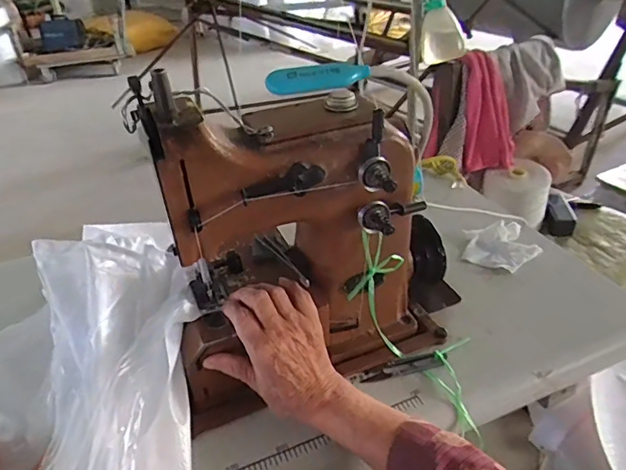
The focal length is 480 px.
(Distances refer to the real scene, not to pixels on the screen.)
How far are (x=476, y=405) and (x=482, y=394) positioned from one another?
16 mm

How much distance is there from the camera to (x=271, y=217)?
513 mm

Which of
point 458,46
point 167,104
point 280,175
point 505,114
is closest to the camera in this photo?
point 167,104

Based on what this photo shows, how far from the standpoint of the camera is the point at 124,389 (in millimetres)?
430

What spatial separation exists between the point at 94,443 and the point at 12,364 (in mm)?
191

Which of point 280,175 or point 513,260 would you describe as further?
point 513,260

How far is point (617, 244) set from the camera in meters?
1.16

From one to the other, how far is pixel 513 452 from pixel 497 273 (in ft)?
2.56

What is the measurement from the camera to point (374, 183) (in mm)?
443

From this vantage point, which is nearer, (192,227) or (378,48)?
(192,227)

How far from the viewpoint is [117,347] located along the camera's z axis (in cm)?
48.2

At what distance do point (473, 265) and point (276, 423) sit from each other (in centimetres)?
36.7

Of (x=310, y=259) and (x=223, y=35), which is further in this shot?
(x=223, y=35)

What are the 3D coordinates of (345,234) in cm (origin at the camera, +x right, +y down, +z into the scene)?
(3.4, 0.0, 50.0)

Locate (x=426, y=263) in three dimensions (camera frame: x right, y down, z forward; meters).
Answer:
(0.142, 0.035, 0.604)

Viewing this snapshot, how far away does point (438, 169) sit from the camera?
3.077ft

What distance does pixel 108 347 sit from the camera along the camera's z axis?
0.48m

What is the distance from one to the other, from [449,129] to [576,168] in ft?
4.70

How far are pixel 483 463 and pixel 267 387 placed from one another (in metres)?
0.20

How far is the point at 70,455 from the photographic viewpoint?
1.350 ft

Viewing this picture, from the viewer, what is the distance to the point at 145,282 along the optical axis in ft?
1.79

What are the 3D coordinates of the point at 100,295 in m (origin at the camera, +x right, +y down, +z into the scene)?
(-0.228, 0.065, 0.520)

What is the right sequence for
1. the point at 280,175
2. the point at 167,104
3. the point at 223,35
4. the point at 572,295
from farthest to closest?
the point at 223,35 → the point at 572,295 → the point at 280,175 → the point at 167,104
